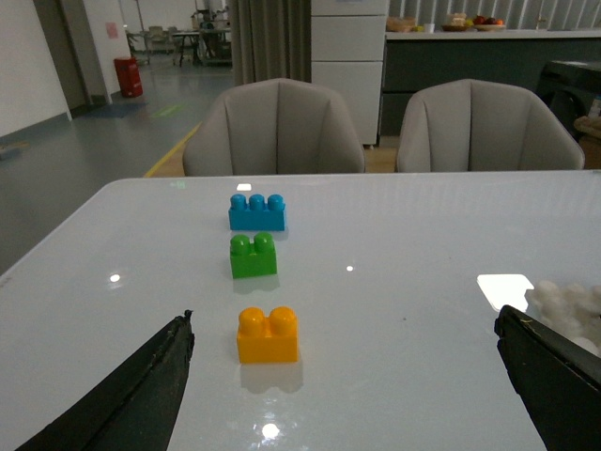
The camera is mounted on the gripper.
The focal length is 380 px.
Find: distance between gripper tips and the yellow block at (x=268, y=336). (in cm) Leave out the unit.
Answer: 29.6
